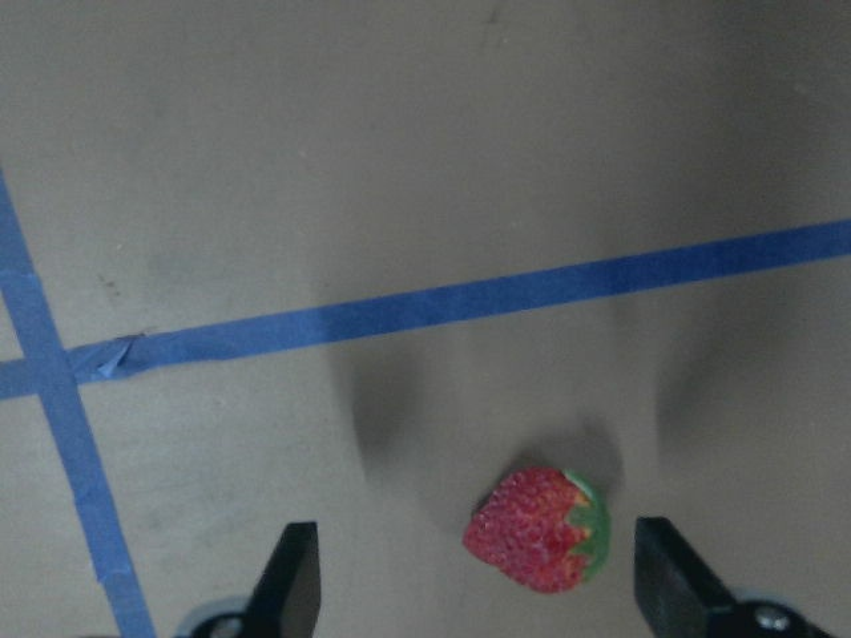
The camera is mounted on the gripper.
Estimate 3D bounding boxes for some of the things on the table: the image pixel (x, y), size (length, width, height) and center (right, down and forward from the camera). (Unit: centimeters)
- red strawberry: [547, 529]; [3.4, 2.4, 2.9]; [2.9, 5.3, 16.5] cm

